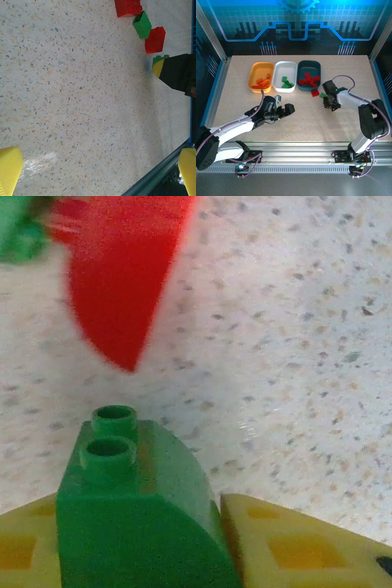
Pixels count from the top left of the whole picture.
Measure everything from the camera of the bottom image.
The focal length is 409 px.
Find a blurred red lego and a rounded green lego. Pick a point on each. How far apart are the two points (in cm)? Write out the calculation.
Blurred red lego: pixel (127, 245), depth ≈ 7.5 cm
Rounded green lego: pixel (137, 517), depth ≈ 6.1 cm
Gap in the image plane ≈ 4.5 cm
Depth gap = 7.5 − 6.1 = 1.4 cm
Distance = √(gap in the image plane² + depth gap²) = √(4.5² + 1.4²) = 4.7 cm
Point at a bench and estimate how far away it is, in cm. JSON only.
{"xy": [355, 318], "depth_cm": 10.9}
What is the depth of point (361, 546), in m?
0.065
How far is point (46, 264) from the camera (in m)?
0.104
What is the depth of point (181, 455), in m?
0.082
